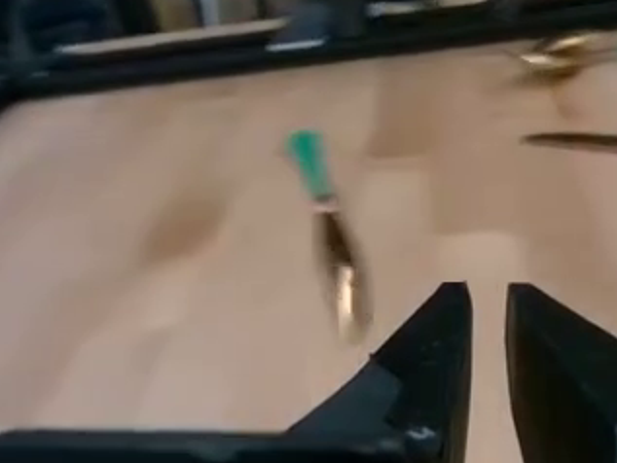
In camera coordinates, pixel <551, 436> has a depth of 7.6 cm.
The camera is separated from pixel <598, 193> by 35.5 cm.
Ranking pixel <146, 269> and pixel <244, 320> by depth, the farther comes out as pixel <146, 269>.
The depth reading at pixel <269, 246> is 38.7 cm.
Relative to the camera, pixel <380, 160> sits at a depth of 44.3 cm.
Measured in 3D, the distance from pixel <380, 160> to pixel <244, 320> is 16.5 cm.
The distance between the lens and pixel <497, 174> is 39.7 cm.
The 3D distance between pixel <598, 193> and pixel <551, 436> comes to 31.7 cm.
